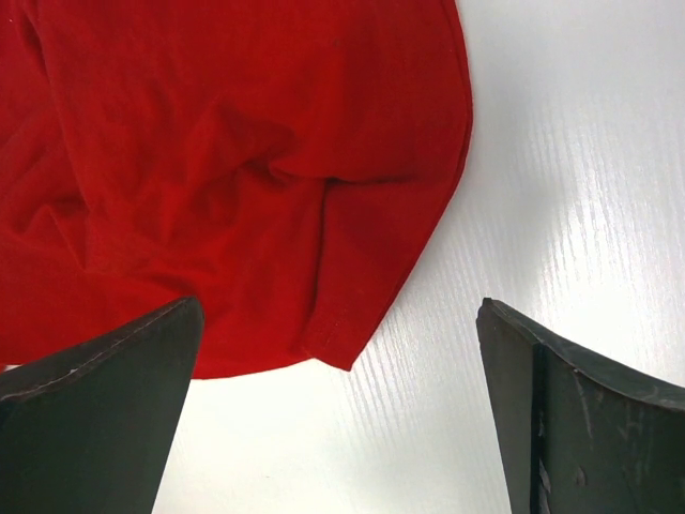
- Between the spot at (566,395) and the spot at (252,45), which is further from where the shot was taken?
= spot at (252,45)
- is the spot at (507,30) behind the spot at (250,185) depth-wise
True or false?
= False
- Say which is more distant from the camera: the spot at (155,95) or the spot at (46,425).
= spot at (155,95)
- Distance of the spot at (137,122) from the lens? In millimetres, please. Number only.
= 202
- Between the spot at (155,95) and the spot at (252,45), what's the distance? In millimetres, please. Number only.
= 48
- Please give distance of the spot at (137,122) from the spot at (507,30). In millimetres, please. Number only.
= 163
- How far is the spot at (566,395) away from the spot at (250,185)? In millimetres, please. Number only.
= 172
